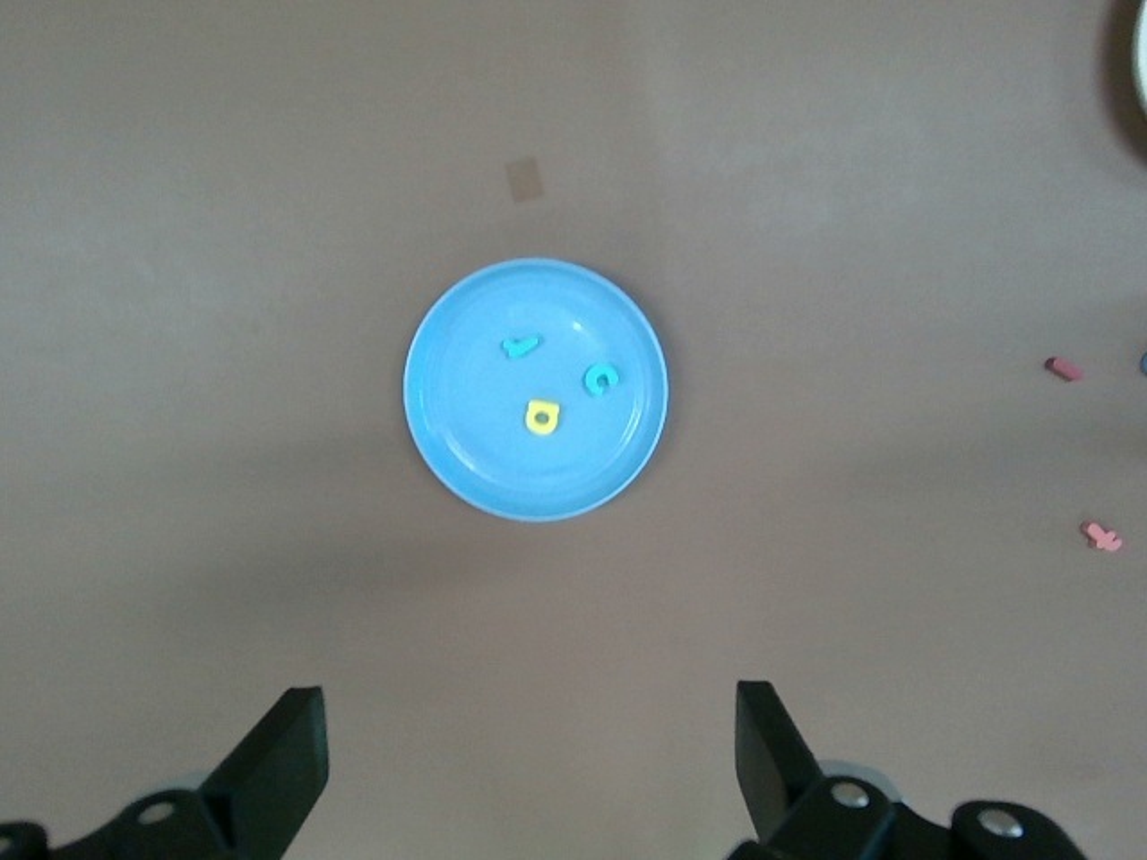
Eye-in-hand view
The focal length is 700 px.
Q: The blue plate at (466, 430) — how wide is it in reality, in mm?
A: 199
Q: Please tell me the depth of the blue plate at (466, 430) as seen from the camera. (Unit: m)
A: 0.541
